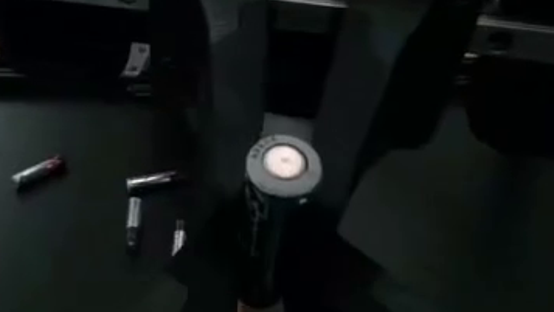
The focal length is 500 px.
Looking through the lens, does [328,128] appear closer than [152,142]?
Yes

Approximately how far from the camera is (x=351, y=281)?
73mm

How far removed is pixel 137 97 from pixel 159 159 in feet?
0.384

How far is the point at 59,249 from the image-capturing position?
308 mm

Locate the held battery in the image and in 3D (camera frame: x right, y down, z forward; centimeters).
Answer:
(281,163), at (0.0, 0.1, 7.7)

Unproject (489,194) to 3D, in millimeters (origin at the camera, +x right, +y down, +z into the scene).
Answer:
(152, 28, 390)

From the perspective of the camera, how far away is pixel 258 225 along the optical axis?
0.082m

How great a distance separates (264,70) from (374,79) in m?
0.020

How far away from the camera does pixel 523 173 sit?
0.418 metres

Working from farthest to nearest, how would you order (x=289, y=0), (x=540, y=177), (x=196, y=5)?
(x=540, y=177), (x=289, y=0), (x=196, y=5)

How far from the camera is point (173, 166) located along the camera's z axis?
1.295 feet

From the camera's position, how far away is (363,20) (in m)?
0.106

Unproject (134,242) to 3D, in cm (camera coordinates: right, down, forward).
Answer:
(-9.1, 5.5, 31.2)

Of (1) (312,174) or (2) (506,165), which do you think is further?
(2) (506,165)

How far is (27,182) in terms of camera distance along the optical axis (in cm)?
36.3

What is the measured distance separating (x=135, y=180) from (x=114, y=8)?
237 mm

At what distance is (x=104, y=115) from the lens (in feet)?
1.510

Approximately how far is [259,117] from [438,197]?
0.320 meters
